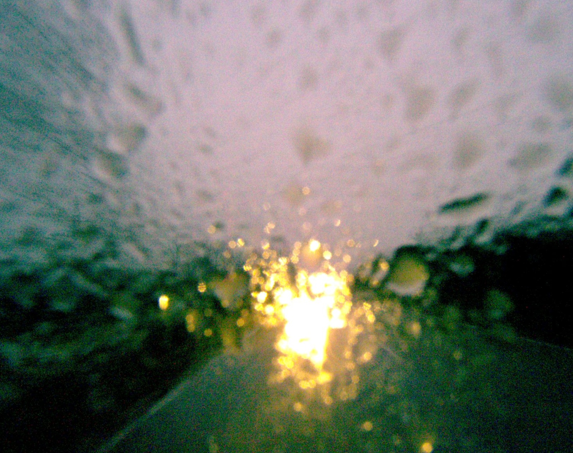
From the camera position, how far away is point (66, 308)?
30737mm

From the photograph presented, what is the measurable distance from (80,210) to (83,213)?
159 cm

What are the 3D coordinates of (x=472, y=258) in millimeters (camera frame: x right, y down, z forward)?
(12471, 2144, 22996)

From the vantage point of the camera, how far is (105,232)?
14.5 m

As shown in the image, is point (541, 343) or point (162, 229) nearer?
point (541, 343)

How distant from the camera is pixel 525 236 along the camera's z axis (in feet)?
57.6

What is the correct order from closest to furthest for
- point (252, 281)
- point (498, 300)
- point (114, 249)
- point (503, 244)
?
point (114, 249) → point (498, 300) → point (503, 244) → point (252, 281)

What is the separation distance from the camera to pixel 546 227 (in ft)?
52.1

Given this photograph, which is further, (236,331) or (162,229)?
(162,229)

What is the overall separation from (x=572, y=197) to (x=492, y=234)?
19.6ft

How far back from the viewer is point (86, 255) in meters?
14.3

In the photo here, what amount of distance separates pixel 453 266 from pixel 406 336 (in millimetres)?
17491

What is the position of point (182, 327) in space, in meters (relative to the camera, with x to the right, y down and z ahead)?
(-5.28, 5.25, 18.06)

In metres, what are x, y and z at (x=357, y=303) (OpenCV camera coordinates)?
(6.38, 6.81, 30.23)

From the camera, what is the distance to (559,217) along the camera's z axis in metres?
15.5

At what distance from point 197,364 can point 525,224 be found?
18.8 metres

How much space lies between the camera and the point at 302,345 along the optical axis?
998cm

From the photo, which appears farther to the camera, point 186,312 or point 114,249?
point 186,312

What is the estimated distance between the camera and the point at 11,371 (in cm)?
1633

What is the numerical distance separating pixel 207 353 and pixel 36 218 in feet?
32.3

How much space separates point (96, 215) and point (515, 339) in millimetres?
15127

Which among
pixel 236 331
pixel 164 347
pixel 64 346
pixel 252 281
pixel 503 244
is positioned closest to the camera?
pixel 236 331

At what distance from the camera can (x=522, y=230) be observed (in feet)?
62.4
